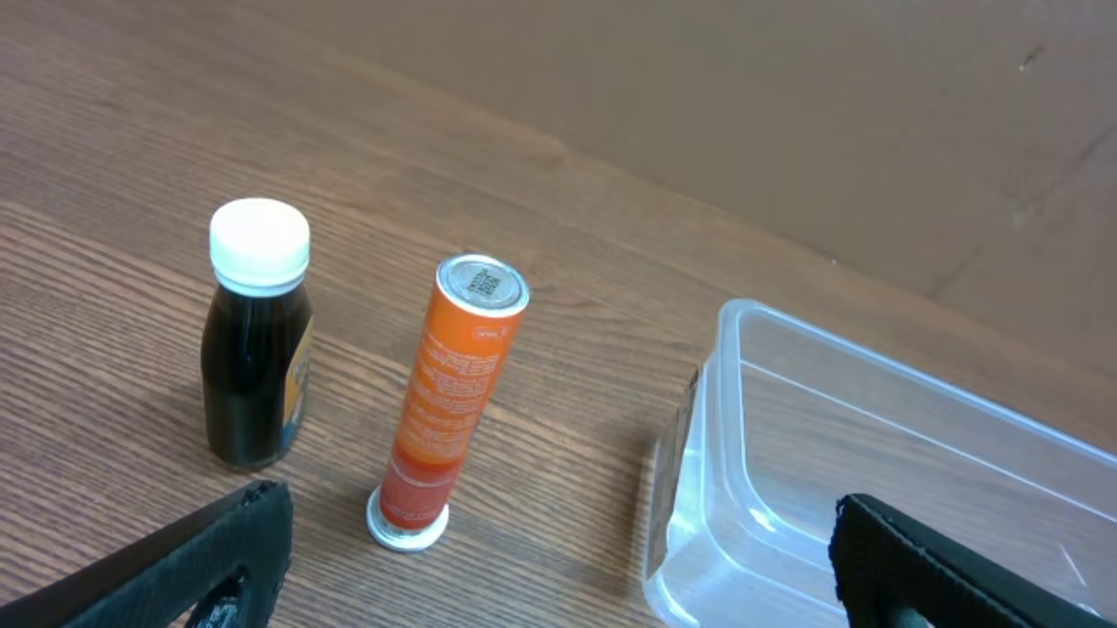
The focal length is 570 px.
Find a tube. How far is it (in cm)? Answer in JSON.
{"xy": [451, 410], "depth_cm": 17.9}
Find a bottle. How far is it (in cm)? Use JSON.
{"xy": [253, 339], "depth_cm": 19.0}
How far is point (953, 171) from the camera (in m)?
0.546
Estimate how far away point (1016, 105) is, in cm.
50.2
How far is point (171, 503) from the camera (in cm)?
21.8
